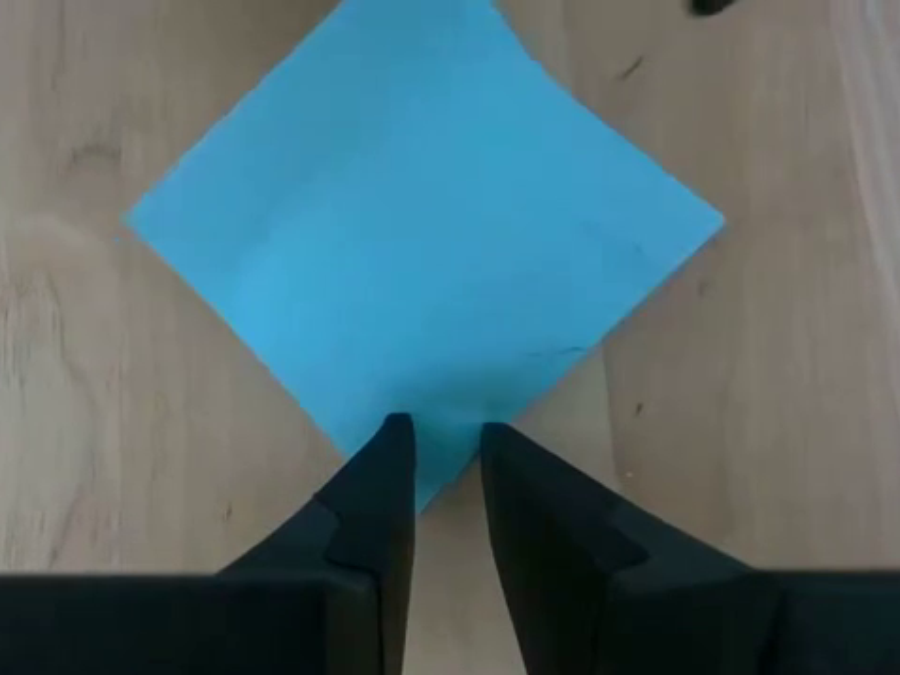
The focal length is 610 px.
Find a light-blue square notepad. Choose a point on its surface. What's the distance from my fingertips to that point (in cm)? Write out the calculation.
Where the fingertips would meet: at (451, 451), depth ≈ 11.0 cm
Light-blue square notepad: at (417, 225), depth ≈ 10.6 cm
Forward = object depth − fingertip depth = 10.6 − 11.0 = -0.4 cm
Right of the fingertips ≈ -0.6 cm
Down from the fingertips ≈ -4.0 cm
Distance = √(forward² + right² + down²) = √((-0.4)² + (-0.6)² + (-4.0)²) = 4.1 cm
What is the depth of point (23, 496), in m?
0.11
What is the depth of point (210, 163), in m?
0.11
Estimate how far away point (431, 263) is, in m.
0.10
